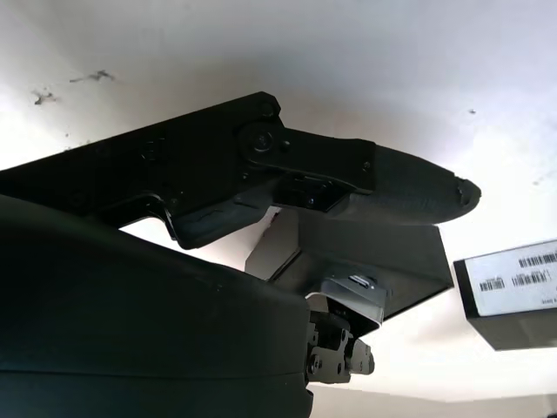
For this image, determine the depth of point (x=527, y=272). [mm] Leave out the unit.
197
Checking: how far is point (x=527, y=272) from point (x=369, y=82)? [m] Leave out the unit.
0.156
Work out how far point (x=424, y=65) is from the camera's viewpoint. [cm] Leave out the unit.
11.7
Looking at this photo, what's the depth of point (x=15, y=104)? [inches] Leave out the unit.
5.5
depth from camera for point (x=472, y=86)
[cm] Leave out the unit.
12.2
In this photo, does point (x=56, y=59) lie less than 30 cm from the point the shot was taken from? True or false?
true
